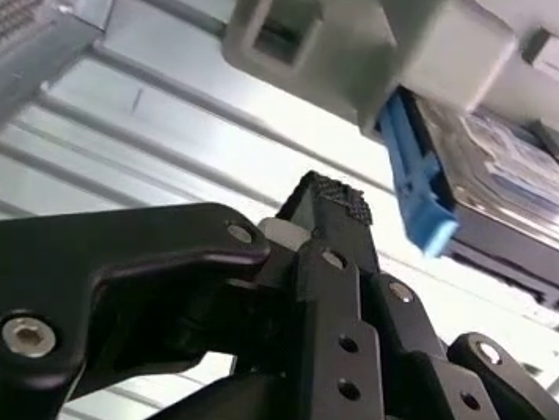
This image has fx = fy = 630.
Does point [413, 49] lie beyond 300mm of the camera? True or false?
False

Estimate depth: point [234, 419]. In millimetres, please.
79mm

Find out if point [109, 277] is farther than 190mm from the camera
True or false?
False

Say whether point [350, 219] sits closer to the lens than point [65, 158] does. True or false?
True

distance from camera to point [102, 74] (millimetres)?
347mm

